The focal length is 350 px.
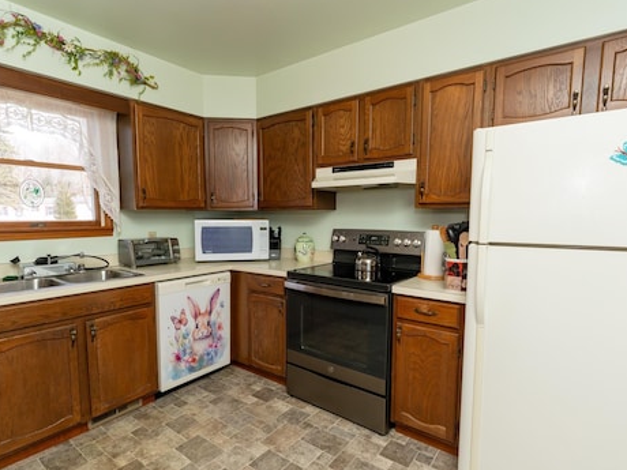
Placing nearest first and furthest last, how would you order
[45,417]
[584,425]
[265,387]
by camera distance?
[584,425] < [45,417] < [265,387]

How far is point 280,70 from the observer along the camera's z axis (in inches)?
113

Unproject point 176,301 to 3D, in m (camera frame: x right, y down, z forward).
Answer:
(-0.96, 0.47, 2.35)

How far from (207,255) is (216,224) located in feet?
0.87

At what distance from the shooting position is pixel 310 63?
2703 mm

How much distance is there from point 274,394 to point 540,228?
1962 millimetres

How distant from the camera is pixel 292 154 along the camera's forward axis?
280 centimetres

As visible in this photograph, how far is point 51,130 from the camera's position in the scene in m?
2.27

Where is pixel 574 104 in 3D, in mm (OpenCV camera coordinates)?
(1256, -628, 1775)

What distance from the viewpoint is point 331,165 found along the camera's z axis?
8.51 ft

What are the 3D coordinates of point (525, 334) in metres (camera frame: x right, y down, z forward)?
(0.87, 0.41, 1.45)

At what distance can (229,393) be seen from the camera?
8.02 ft

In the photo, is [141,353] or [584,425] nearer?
[584,425]

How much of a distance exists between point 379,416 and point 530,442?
79 centimetres

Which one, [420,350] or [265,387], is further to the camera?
[265,387]

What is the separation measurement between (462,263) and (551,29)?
1227 millimetres

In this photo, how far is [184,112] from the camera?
2816mm

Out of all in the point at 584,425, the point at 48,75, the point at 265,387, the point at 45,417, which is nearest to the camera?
the point at 584,425

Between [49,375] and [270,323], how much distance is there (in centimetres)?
136

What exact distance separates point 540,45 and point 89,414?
316 cm

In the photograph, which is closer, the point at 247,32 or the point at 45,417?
the point at 45,417

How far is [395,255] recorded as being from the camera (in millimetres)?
2561

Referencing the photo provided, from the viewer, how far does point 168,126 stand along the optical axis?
2.69 metres
